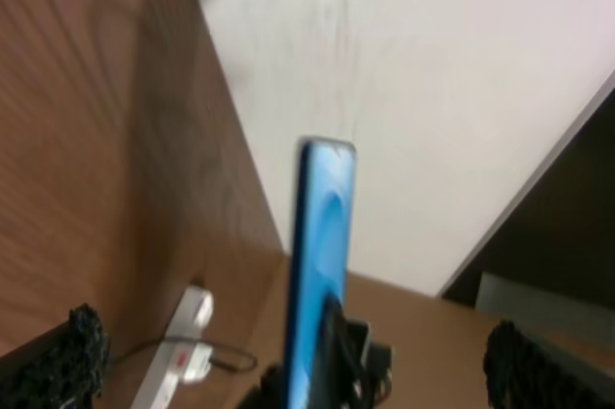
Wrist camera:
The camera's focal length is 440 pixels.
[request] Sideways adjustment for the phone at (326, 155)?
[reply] Right: 0.014 meters.
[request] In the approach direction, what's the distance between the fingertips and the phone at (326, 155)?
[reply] 0.127 meters.
